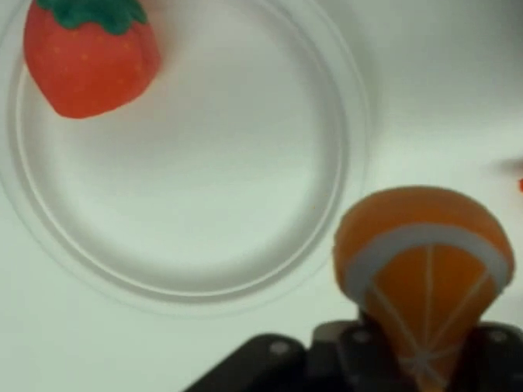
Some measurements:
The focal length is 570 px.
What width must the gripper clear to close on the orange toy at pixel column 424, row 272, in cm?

I'd say 4.1 centimeters.

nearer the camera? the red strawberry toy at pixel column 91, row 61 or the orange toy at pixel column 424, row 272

It's the orange toy.

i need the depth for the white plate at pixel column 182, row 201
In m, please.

Roughly 0.284 meters from the viewpoint.

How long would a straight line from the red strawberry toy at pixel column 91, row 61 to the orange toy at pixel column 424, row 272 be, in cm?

approx 15.6 centimeters

